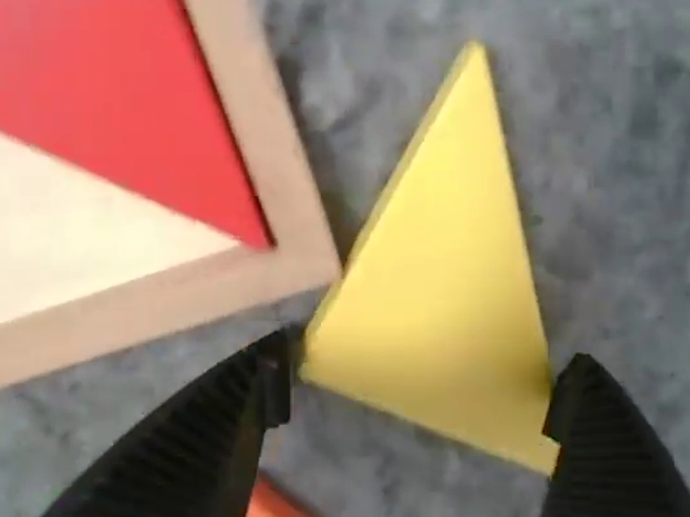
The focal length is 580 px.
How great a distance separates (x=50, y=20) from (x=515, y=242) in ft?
0.274

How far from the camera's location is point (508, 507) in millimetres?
146

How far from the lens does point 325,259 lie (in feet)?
0.345

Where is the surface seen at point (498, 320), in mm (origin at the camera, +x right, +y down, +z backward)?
(30, 12, -114)

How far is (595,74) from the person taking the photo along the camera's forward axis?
0.346 ft

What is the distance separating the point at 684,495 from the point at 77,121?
0.104 m

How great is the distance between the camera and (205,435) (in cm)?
9.3

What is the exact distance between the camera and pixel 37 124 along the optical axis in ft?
0.295

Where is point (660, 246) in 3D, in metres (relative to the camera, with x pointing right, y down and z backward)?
(0.064, -0.002, -0.120)

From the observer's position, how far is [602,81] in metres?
0.106

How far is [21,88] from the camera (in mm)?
88

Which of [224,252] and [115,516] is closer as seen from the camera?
[115,516]

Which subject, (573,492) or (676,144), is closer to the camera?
(573,492)

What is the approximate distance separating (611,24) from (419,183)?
4.3cm

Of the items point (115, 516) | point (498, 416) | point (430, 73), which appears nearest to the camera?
point (115, 516)

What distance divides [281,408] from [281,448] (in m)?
0.026

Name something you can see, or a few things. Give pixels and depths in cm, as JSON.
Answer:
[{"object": "red triangle", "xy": [76, 65], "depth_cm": 8.8}, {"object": "yellow triangle", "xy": [446, 292], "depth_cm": 11.1}]

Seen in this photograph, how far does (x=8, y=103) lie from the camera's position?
3.48 inches
